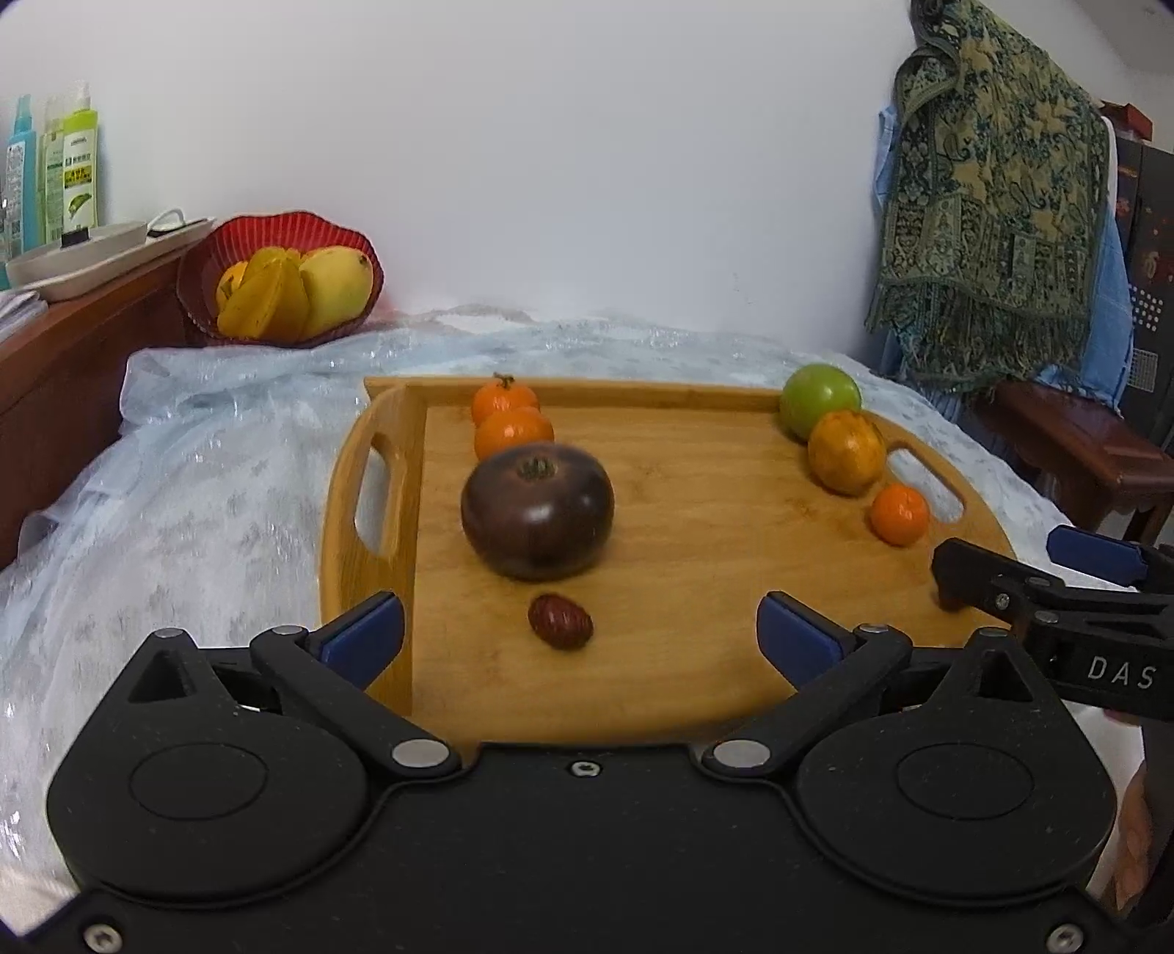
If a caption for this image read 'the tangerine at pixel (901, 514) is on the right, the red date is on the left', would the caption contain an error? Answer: no
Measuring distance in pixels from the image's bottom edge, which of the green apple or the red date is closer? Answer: the red date
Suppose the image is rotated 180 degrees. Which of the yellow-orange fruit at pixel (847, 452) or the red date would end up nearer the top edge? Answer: the red date
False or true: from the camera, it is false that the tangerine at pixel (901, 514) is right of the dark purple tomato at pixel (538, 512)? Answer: false
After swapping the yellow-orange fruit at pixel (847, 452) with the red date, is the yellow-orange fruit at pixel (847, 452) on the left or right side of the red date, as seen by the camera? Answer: left
